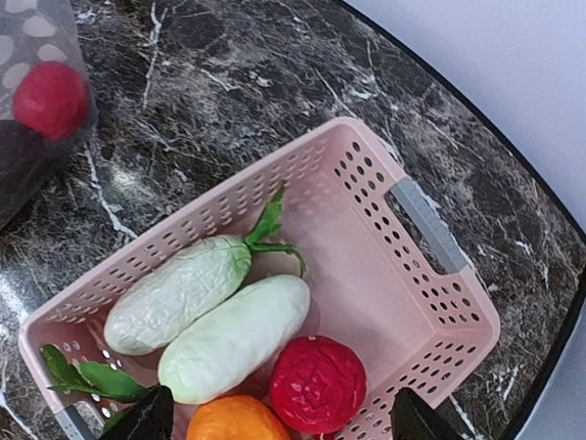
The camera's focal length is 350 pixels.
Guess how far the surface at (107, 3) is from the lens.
around 35 centimeters
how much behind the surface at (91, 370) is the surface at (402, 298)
around 12 centimeters
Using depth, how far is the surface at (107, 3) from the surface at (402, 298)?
around 49 centimeters
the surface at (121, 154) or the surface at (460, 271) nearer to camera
the surface at (460, 271)
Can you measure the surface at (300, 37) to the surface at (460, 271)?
around 31 centimeters
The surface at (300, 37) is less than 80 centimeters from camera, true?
yes
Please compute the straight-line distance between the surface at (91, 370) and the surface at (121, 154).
around 20 centimeters
